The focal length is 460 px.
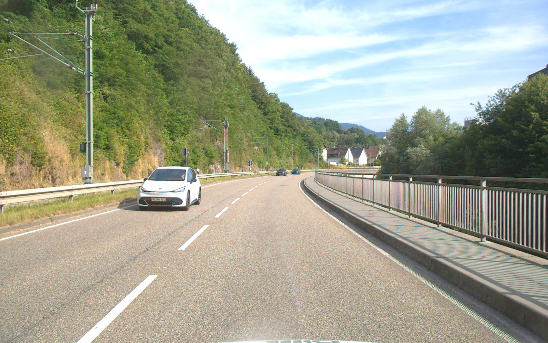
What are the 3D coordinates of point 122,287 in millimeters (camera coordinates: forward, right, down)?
(5869, -1993, 1441)

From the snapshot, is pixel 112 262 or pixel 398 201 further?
pixel 398 201

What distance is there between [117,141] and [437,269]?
43.5 meters

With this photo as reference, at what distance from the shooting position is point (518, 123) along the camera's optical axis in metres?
51.4

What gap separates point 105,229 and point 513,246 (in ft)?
29.8

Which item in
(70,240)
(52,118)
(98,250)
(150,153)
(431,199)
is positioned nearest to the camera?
(98,250)

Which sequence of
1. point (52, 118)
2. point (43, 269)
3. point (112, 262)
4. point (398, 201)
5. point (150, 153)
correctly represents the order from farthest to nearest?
point (150, 153)
point (52, 118)
point (398, 201)
point (112, 262)
point (43, 269)

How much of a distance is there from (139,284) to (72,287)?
0.81m

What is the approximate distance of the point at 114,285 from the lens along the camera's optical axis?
595 cm

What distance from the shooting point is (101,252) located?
8133 millimetres

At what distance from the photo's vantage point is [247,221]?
1346 centimetres

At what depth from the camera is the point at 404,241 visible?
9.12 meters

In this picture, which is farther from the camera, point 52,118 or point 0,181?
point 52,118

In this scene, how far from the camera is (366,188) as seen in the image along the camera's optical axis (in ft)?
64.3

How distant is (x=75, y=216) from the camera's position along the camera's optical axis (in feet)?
45.6

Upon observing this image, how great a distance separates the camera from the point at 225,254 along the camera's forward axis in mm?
8248

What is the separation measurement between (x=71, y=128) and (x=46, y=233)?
96.8ft

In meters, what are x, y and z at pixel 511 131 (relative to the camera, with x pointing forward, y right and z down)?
(50.48, 25.55, -3.93)

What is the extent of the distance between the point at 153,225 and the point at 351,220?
6.03 metres

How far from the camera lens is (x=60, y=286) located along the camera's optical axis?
5.95 m

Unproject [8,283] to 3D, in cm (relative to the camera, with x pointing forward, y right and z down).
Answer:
(600, -351, 142)

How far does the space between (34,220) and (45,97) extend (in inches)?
1101

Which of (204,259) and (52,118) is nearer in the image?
(204,259)
